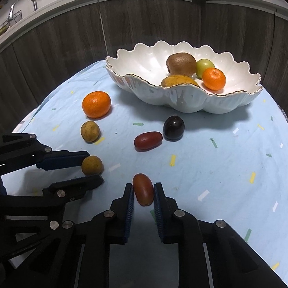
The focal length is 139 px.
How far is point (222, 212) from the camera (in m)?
0.106
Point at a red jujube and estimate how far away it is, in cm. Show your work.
Pixel: (143, 189)
Opposite edges: (138, 173), (149, 205)
Size in the image = √((149 - 138)² + (205 - 173)²) = 34 px
True size ≈ 3.1 cm
Depth = focal length × true size / size in the image = 139 × 3.1 / 34 = 12.7 cm
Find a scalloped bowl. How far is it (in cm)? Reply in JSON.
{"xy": [188, 102], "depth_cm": 14.0}
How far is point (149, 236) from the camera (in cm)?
10.2
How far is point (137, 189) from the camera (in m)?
0.119
